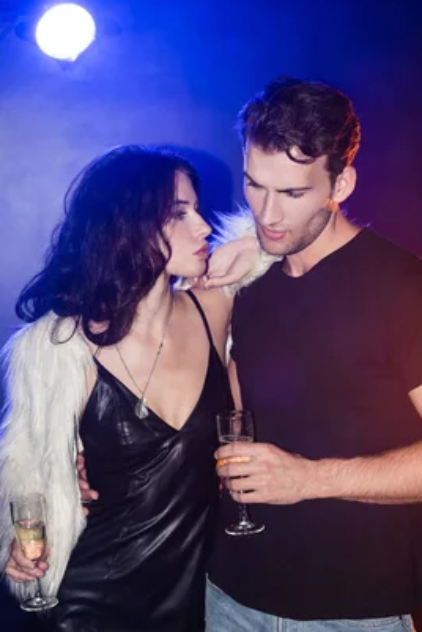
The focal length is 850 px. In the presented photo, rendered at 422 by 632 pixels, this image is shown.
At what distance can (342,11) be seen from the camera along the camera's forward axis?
326cm

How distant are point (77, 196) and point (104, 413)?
0.63 m

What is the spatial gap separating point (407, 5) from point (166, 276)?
157 cm

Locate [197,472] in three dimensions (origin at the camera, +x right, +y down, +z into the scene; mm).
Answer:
(-36, 416, 2295)

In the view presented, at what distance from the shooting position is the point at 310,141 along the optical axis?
2.22 meters

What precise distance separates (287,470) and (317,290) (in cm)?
51

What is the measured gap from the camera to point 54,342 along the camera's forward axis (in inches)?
89.8

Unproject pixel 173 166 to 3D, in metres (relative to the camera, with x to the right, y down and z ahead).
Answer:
(-0.11, -0.43, 2.42)

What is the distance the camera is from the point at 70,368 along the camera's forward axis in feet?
7.42

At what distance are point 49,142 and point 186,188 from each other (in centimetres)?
130

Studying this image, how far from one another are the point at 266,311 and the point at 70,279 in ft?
1.84

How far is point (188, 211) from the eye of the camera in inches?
95.0

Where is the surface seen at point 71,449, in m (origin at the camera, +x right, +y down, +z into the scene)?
(-0.37, 0.36, 2.28)

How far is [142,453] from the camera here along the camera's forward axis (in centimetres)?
225

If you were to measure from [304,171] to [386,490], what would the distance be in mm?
839

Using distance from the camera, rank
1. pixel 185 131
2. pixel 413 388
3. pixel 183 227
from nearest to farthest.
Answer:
pixel 413 388, pixel 183 227, pixel 185 131

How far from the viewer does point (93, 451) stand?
2297 millimetres

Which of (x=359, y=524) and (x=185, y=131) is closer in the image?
(x=359, y=524)

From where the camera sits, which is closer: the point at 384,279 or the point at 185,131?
the point at 384,279

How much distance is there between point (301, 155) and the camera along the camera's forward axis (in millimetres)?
2225

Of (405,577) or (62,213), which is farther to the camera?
(62,213)

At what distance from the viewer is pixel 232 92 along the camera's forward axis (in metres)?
3.42

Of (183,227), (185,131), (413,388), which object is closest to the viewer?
(413,388)
